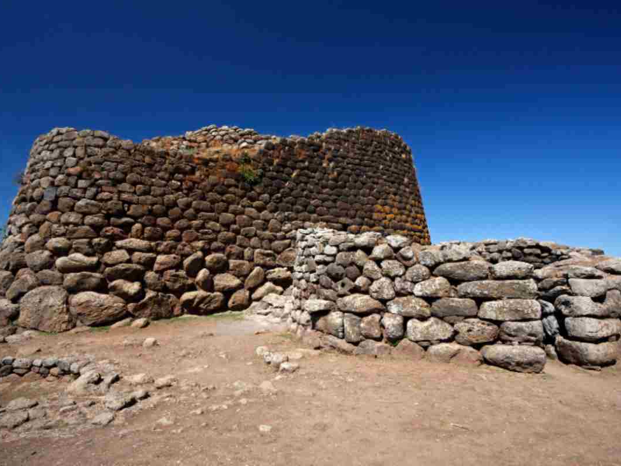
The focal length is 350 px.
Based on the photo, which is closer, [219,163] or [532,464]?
[532,464]

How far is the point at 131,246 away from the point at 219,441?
222 inches

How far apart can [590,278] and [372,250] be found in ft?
9.10

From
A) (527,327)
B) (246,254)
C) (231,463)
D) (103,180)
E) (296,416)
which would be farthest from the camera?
(246,254)

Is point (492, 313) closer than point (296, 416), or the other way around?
point (296, 416)

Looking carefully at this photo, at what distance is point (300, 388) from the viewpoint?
3.67 m

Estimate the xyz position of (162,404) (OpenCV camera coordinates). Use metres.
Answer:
(-1.42, 1.63, 3.27)

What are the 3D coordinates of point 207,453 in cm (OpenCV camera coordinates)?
(-73, 156, 243)

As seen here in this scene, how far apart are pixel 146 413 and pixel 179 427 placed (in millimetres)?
495

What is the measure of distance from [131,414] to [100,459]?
0.69 m

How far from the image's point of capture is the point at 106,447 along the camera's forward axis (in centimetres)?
250

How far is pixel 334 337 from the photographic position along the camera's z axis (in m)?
5.12

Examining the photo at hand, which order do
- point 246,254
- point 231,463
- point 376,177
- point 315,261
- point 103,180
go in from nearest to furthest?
point 231,463, point 315,261, point 103,180, point 246,254, point 376,177

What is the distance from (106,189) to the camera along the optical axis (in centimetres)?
719

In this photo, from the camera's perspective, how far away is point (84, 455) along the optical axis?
241 cm

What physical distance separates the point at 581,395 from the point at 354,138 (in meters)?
9.31

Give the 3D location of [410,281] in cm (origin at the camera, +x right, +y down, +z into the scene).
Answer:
(137, 66, 474)

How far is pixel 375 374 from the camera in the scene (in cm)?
406

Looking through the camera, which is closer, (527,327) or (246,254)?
(527,327)

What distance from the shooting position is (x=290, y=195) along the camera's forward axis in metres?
9.73

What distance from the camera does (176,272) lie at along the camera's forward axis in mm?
7517

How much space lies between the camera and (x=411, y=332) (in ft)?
15.0

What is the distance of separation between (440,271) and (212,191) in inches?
231
